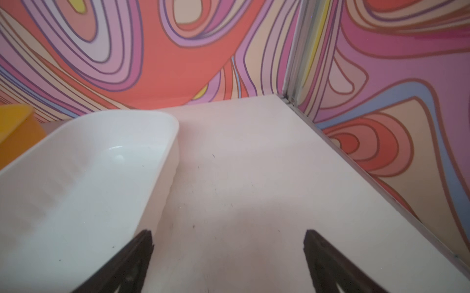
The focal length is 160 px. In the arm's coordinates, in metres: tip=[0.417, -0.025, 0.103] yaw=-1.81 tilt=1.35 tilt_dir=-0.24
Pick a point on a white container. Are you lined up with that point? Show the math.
White container: at (85, 188)
Going straight down, the gripper lands at: (225, 285)
Gap right in the image ≈ -0.192 m
Gap up in the image ≈ 0.102 m
Image right, in the arm's axes = (cos(yaw), sin(yaw)) = (cos(-1.81), sin(-1.81)) = (-0.237, -0.972)
Image up, in the arm's axes = (-sin(yaw), cos(yaw)) = (0.972, -0.237)
Move = gap right · image right + gap up · image up = -0.192 · (-0.237, -0.972) + 0.102 · (0.972, -0.237) = (0.145, 0.162) m
Target = tip + move = (0.417, -0.025) + (0.145, 0.162) = (0.562, 0.137) m
Length of the move = √(0.145² + 0.162²) = 0.217 m
Lined up (within 0.02 m)? 0.217 ≥ 0.02, so no
